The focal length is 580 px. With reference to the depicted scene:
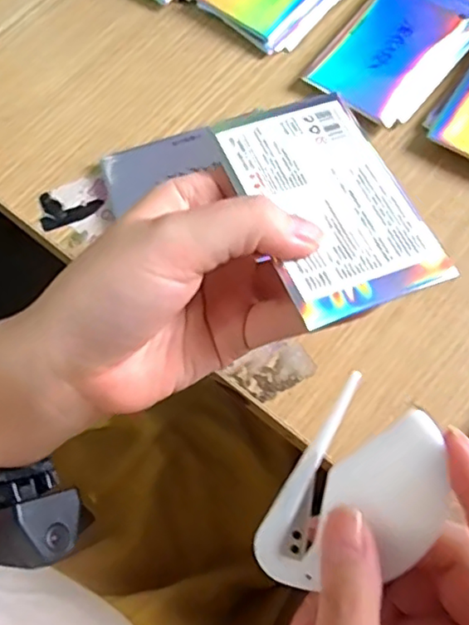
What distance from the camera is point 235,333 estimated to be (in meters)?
0.223

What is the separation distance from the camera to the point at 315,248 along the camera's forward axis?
0.202 m

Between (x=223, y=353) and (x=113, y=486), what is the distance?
0.252 metres

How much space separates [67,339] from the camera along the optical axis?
0.638 feet

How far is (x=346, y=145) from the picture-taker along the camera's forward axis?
0.745 ft

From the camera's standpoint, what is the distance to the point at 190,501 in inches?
16.59

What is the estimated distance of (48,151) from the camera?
0.342 meters

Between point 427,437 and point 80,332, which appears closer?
point 427,437

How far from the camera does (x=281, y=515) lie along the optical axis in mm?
184

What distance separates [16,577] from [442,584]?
0.280 m

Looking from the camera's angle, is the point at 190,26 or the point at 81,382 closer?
the point at 81,382

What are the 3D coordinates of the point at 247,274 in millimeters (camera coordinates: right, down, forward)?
(5, -15, 232)

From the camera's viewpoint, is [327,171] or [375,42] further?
[375,42]

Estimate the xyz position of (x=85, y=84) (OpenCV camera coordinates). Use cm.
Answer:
(-8.8, -13.4, 35.9)

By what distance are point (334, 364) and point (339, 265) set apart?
0.093 metres

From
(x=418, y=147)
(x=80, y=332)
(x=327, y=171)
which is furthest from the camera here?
(x=418, y=147)

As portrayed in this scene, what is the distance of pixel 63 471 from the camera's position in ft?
1.483

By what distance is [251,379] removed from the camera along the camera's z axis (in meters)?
0.282

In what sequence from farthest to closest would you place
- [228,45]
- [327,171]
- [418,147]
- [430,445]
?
[228,45] → [418,147] → [327,171] → [430,445]

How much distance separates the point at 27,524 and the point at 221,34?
0.300m

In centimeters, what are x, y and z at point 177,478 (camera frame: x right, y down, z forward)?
(-4.3, 12.5, 42.8)

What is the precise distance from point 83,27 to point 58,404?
0.869 ft

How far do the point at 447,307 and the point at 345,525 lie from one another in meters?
0.156
